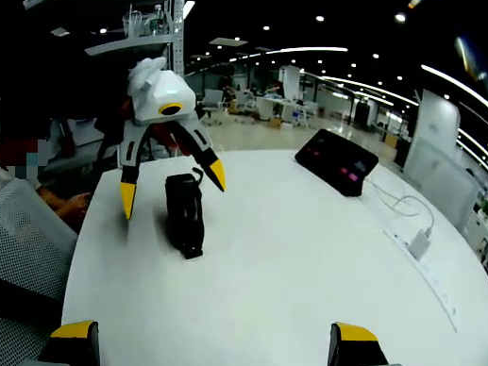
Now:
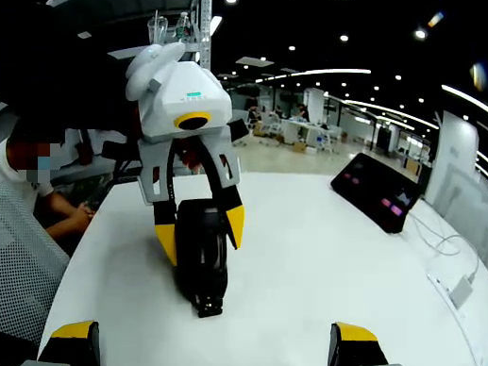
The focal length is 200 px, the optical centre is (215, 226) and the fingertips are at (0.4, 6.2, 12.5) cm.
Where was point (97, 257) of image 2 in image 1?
[99, 239]
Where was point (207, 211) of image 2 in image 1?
[186, 182]
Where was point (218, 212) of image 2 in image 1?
[195, 181]
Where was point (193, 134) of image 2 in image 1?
[170, 119]
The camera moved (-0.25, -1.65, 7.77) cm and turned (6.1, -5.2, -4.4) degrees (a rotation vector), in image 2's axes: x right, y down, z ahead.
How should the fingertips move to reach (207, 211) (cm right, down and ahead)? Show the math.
Same point in image 1: (186, 182)
Lens distortion: small
Without the rotation = (186, 182) rotated by (-6.1, 5.2, 4.4) degrees = (207, 203)
Parallax in y = 203 - 211 = -8 px, too small to triangulate
Depth ~ 17.9 cm
Right of the camera = (x - centre x) * depth / focal length = (207 - 215) * 17.9 / 200 = -0.7 cm
Down from the camera = (y - centre y) * depth / focal length = (211 - 226) * 17.9 / 200 = -1.3 cm
From the fingertips = (right, down, depth) - fingertips = (-0.7, -1.3, 17.9) - (0.4, 6.2, 12.5) = (-1.1, -7.5, 5.4) cm
Between the fingers? no
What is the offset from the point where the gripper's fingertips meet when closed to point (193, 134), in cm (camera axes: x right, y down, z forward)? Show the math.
Same point in image 1: (170, 119)
Lens distortion: too large to triangulate
Depth ~ 17.4 cm
Right of the camera ~ -2.1 cm
Down from the camera ~ -8.7 cm
From the fingertips = (right, down, depth) - fingertips = (-2.1, -8.7, 17.4) - (0.4, 6.2, 12.5) = (-2.5, -14.9, 4.9) cm
Between the fingers? no
